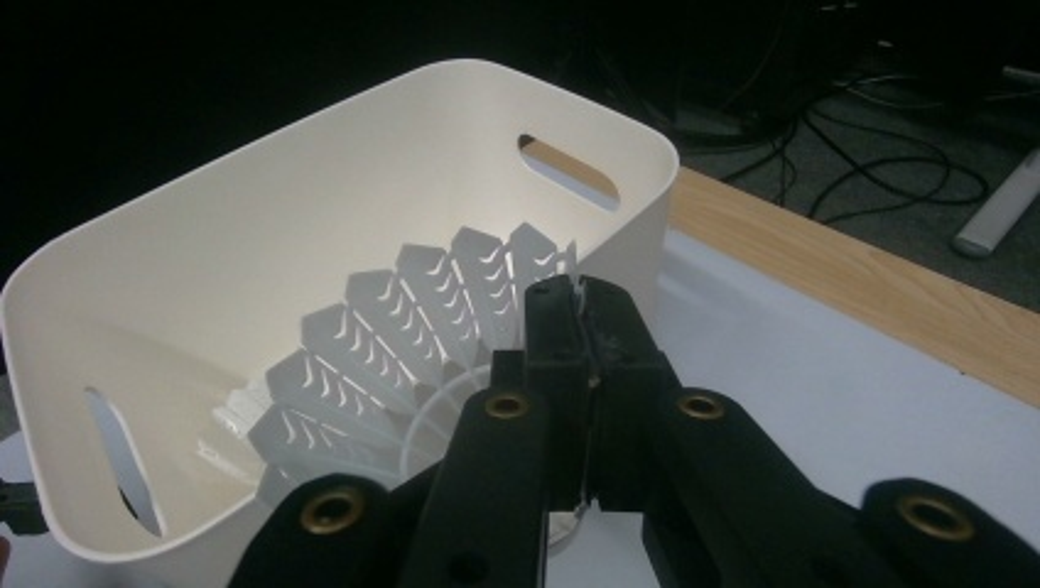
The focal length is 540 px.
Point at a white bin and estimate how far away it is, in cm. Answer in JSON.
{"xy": [158, 305], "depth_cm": 27.8}
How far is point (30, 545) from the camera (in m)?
0.297
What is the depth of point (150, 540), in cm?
17.9
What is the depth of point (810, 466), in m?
0.279
